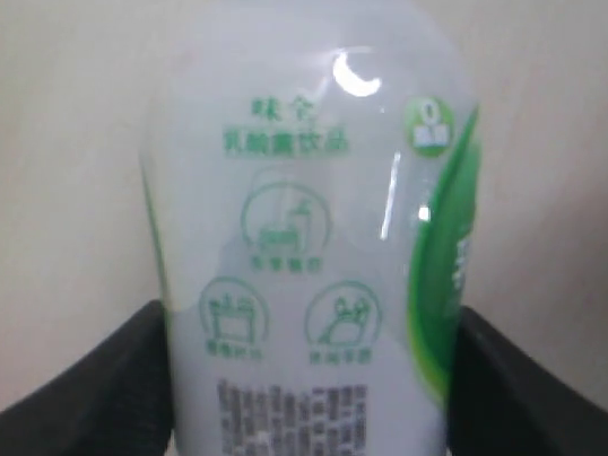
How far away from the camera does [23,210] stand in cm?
16.3

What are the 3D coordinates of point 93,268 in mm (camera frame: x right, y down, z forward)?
(-62, 12, 165)

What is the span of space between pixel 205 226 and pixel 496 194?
0.314 ft

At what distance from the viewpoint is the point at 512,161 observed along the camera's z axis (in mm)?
150

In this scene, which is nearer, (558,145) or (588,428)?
(588,428)

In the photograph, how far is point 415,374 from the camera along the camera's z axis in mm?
96

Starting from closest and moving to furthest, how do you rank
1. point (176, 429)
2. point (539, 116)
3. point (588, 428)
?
point (588, 428) → point (176, 429) → point (539, 116)

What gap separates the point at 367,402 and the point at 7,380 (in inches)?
5.15

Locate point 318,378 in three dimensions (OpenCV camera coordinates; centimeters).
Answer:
(0.2, 2.4, 9.2)

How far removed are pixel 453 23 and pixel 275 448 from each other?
111 mm

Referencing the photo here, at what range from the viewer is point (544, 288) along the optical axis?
15.8 centimetres

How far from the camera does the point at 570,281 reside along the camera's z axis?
0.514ft

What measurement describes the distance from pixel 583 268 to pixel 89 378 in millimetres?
130

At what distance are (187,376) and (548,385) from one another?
0.058 meters

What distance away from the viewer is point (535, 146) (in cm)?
14.9

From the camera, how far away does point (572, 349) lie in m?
0.161

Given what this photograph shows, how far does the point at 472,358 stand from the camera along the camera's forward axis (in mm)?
99

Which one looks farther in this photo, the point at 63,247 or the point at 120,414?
the point at 63,247

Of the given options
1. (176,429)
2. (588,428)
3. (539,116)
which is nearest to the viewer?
(588,428)

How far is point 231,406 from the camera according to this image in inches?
3.70

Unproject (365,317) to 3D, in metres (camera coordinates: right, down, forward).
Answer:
(0.010, 0.014, 0.091)
